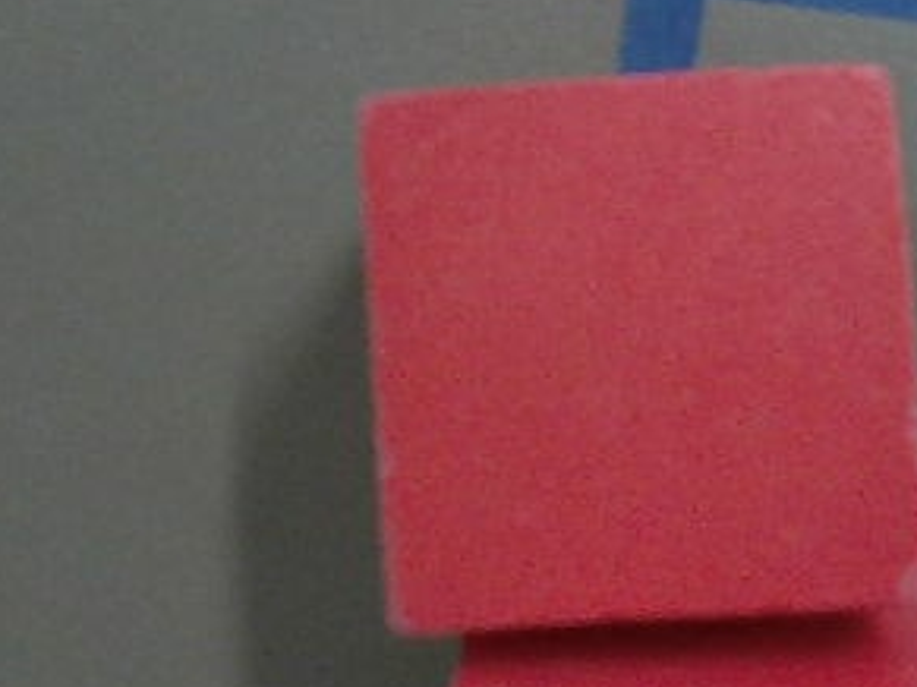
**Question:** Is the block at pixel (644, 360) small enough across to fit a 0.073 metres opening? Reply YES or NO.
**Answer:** YES

